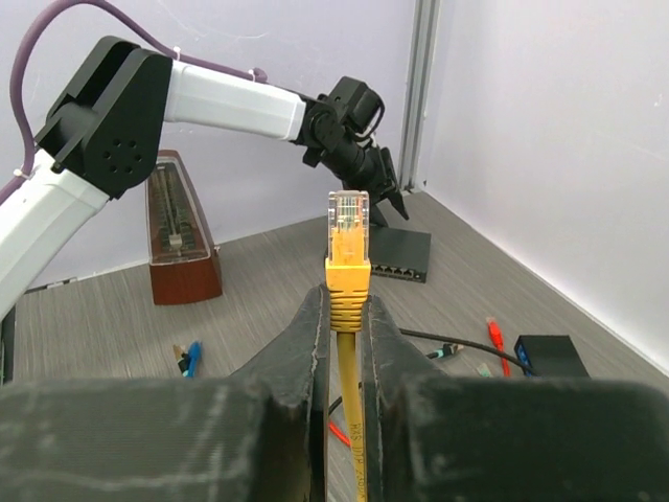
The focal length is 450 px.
whats closer to the camera the spot at 617,198 or the spot at 433,293 The spot at 617,198.
whats closer to the camera the spot at 252,280 or the spot at 652,111 The spot at 652,111.
whats closer to the camera the spot at 558,134 or the spot at 405,189 The spot at 558,134.
